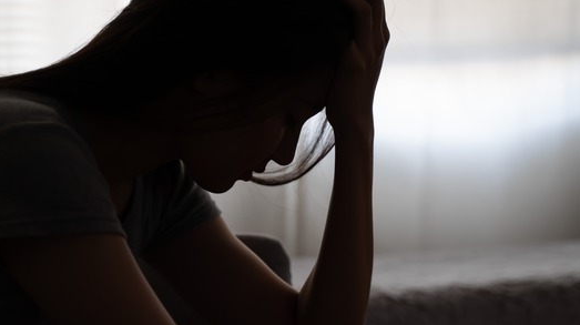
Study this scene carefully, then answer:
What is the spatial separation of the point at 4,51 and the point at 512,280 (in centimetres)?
122

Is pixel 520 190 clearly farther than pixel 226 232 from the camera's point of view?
Yes

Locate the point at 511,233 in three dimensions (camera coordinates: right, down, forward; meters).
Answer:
(0.59, 0.19, 2.69)

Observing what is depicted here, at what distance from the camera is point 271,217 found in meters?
2.46

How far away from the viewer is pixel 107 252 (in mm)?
817

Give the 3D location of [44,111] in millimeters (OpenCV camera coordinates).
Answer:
(-203, -42, 845)

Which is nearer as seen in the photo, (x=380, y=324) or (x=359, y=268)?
(x=359, y=268)

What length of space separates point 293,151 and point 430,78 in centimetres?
156

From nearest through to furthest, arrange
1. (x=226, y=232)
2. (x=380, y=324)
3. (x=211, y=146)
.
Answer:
(x=211, y=146) < (x=226, y=232) < (x=380, y=324)

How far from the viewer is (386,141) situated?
253 cm

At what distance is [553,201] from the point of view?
270 cm

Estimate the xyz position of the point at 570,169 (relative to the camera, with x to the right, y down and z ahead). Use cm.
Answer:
(74, 2, 269)

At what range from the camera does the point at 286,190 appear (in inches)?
96.2

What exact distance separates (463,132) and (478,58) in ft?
0.63

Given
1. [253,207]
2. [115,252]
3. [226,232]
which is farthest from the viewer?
[253,207]

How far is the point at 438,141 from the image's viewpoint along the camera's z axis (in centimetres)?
258

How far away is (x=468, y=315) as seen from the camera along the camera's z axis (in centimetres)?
179

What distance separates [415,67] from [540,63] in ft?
1.15

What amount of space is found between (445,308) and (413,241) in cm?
83

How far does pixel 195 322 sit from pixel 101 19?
127cm

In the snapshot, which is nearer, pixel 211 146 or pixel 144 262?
pixel 211 146

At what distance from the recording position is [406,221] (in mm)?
2595

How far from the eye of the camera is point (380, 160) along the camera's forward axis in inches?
100
